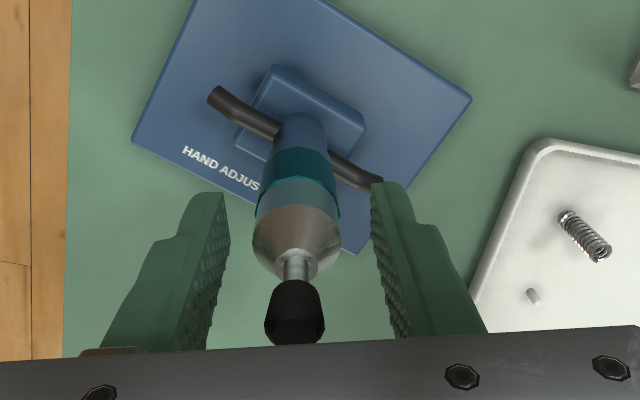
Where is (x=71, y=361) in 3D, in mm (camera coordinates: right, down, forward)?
(-38, 25, 75)

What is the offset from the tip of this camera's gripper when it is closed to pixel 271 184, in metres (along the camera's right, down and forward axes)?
(-0.008, -0.009, -0.007)

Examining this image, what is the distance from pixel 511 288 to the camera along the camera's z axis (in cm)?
31.6

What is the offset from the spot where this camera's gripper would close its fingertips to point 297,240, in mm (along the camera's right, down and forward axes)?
(1, 6, -30)

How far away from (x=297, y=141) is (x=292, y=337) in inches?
3.61

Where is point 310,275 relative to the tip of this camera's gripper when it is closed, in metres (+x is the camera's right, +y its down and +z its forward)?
(0.004, 0.016, -0.028)

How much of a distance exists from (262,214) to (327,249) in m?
0.022

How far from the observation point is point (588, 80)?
0.261m

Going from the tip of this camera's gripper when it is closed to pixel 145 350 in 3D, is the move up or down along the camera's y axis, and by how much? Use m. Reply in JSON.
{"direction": "down", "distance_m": 0.023}

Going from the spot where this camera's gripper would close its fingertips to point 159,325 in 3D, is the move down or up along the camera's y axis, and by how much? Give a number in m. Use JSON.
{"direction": "down", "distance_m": 0.021}

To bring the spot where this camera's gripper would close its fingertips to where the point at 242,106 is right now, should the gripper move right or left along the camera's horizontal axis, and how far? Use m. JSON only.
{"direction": "left", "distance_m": 0.025}

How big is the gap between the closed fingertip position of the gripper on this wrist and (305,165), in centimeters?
1.6

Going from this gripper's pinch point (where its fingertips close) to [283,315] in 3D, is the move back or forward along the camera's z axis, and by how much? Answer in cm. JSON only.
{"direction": "back", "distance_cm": 5.5}

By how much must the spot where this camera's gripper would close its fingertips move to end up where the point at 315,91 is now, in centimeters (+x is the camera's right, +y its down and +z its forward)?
(0.5, -5.5, 6.5)

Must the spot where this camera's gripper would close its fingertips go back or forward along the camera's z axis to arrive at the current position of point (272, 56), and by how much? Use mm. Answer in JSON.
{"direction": "forward", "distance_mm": 72}

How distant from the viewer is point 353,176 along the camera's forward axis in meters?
0.220

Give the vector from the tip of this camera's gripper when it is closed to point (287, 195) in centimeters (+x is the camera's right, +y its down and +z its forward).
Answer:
(-0.3, -0.6, -1.9)

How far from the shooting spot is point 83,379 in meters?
0.072

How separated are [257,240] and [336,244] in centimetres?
2.3

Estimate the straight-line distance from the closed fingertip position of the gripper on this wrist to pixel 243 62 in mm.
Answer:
105
